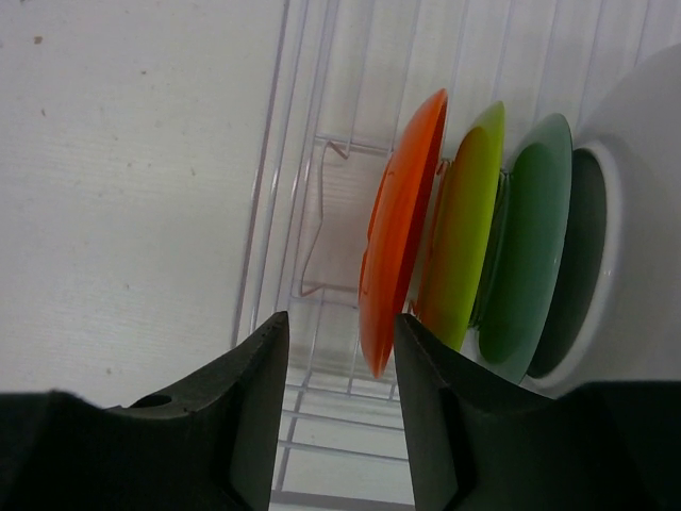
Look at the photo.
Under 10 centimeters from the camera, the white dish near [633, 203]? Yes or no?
No.
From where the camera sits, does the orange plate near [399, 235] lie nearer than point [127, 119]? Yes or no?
Yes.
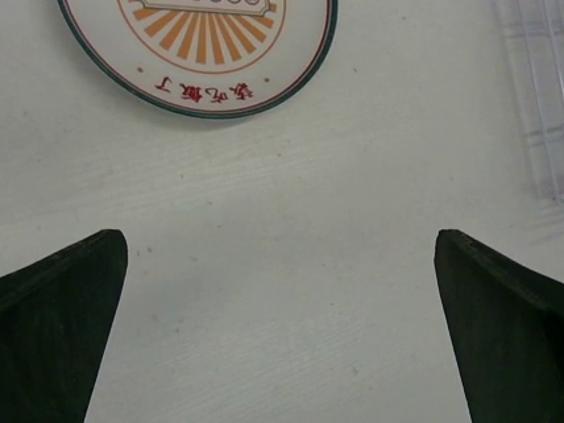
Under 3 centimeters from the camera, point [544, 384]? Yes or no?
No.
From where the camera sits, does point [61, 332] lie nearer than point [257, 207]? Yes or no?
Yes.
